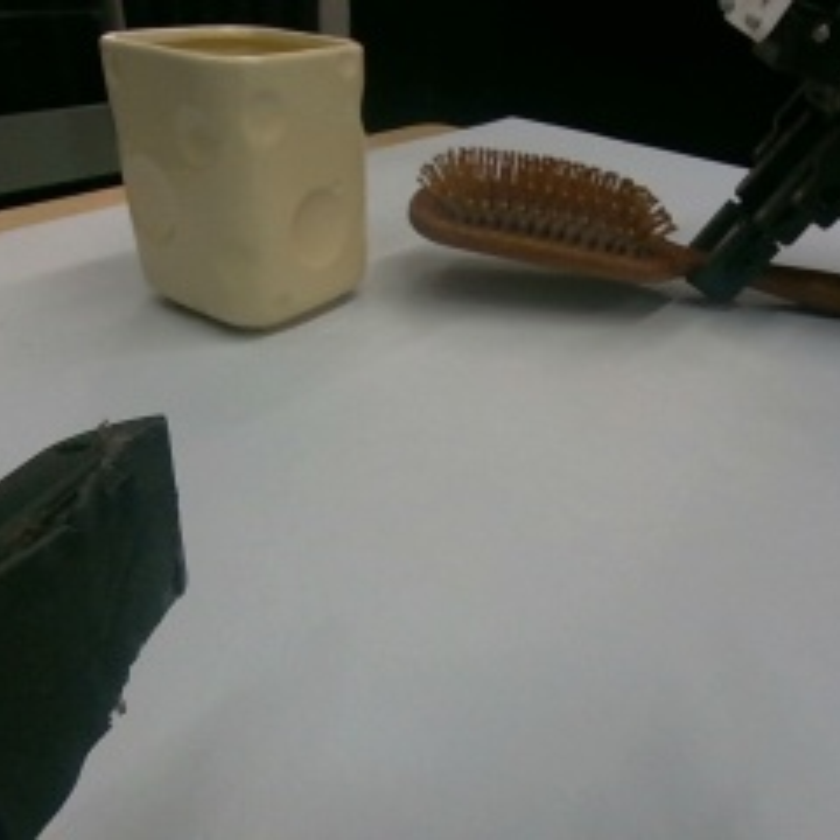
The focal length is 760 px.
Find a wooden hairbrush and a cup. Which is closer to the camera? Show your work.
Wooden hairbrush: pixel (547, 211), depth ≈ 35.6 cm
Cup: pixel (232, 96), depth ≈ 27.1 cm
Comparison: 27.1 < 35.6
Closer to the camera: cup
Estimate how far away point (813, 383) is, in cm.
32.7
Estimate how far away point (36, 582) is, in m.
0.064
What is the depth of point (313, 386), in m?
0.297
